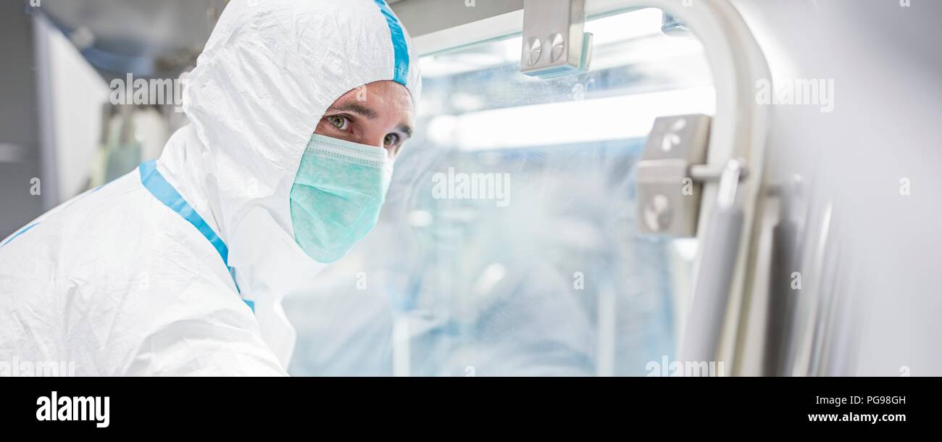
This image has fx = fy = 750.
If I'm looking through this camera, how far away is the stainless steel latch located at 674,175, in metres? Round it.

Seen from the camera, the stainless steel latch located at 674,175 lies at a depth of 0.68 m.

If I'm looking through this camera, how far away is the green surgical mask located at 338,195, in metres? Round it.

Seen from the camera, the green surgical mask located at 338,195 lies at a depth of 0.82 m.

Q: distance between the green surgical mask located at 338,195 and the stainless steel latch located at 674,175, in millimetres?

As the crow flies, the green surgical mask located at 338,195 to the stainless steel latch located at 674,175 is 361 mm.

